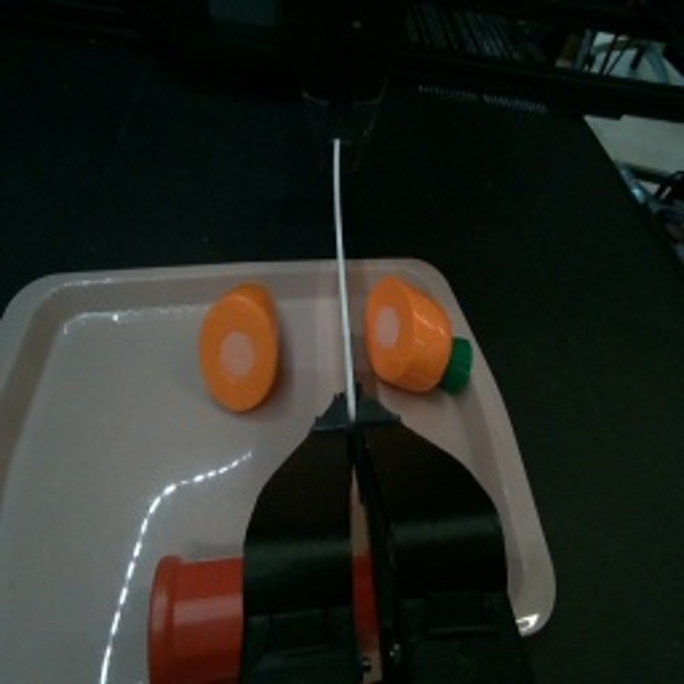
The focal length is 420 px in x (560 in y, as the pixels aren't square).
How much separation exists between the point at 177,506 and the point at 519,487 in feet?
0.461

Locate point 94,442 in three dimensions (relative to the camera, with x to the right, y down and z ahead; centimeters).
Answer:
(-10.6, 3.1, 17.7)

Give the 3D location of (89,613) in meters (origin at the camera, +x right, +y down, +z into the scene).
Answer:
(-0.090, 0.071, 0.147)

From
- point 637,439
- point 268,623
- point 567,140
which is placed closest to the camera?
point 268,623

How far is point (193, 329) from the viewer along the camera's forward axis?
0.694ft

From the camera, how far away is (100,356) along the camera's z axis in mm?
197

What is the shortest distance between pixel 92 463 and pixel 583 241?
12.31 inches

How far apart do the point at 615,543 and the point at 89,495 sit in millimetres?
225

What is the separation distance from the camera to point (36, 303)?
0.638 feet

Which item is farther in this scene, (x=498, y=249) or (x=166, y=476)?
(x=498, y=249)

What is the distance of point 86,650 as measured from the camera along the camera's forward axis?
0.464 ft

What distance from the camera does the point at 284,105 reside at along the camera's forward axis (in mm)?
328

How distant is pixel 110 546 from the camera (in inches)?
6.23

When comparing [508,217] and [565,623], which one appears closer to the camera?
[565,623]

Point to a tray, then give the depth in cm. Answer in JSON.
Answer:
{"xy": [108, 321], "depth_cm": 20.7}

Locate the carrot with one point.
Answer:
(407, 335)

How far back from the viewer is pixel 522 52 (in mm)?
449

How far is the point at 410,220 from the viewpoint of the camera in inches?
10.92

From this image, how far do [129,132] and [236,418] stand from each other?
19.2 cm
